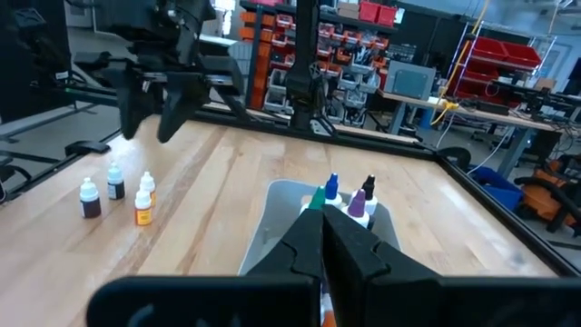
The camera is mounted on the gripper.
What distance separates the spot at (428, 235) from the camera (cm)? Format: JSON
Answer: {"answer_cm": 44.3}
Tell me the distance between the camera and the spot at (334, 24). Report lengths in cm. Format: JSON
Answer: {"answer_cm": 207.8}
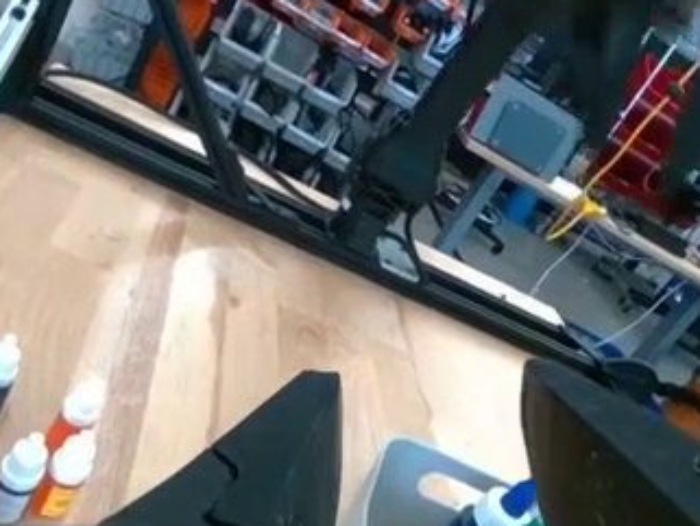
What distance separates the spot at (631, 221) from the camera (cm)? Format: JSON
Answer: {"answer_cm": 267.4}
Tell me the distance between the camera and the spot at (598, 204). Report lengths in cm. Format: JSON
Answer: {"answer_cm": 255.3}
